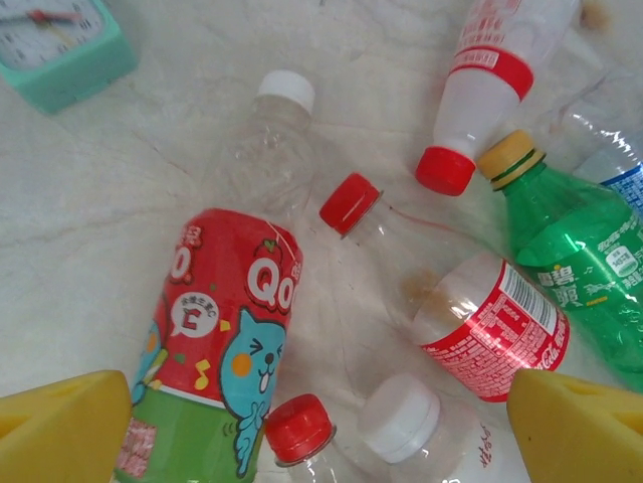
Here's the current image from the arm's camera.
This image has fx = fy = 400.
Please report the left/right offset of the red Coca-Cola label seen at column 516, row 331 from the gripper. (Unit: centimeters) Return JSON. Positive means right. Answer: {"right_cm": 9}
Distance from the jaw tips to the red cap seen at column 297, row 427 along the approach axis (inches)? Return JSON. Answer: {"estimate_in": 2}
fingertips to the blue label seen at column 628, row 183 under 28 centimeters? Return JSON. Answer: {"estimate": true}
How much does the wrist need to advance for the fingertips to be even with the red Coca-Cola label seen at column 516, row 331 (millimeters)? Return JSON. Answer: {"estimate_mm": 72}
